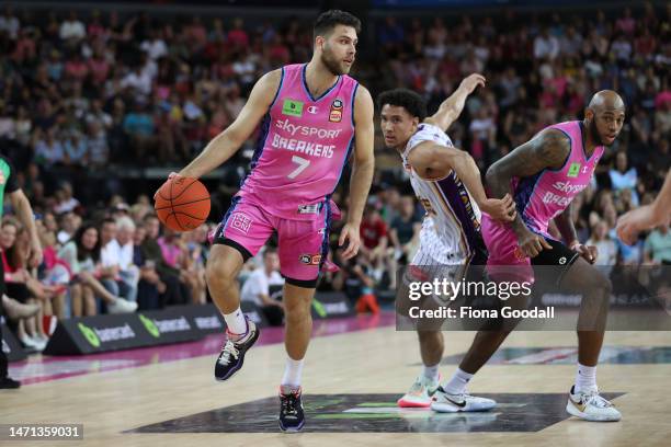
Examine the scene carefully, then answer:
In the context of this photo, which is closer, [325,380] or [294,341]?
[294,341]

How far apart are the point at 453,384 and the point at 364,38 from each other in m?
19.1

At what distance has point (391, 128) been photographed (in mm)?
7734

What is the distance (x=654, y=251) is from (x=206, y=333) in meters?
7.00

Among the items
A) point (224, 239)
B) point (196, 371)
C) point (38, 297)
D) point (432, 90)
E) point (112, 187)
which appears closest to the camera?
point (224, 239)

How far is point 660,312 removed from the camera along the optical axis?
16.4m

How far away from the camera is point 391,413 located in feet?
25.0

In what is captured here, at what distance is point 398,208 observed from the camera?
20656 millimetres

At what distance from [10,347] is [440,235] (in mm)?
6027

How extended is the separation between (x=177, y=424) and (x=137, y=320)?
682cm

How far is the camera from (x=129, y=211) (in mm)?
16828

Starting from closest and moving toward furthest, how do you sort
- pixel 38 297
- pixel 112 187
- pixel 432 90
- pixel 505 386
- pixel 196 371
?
pixel 505 386 → pixel 196 371 → pixel 38 297 → pixel 112 187 → pixel 432 90

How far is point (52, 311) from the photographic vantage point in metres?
13.6

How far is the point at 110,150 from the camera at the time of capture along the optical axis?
2130 cm

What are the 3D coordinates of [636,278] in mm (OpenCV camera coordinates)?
(4416, 812, 16297)

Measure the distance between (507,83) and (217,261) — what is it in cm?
1825

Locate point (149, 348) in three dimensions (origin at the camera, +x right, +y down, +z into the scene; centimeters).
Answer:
(-228, 154, 1362)

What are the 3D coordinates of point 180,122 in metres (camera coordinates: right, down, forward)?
(-3.14, -2.05, 22.48)

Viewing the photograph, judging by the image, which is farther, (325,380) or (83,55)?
(83,55)

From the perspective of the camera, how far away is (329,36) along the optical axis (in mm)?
6977

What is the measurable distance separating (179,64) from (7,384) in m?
15.8

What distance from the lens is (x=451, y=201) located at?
7711mm

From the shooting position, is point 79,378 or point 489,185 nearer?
point 489,185
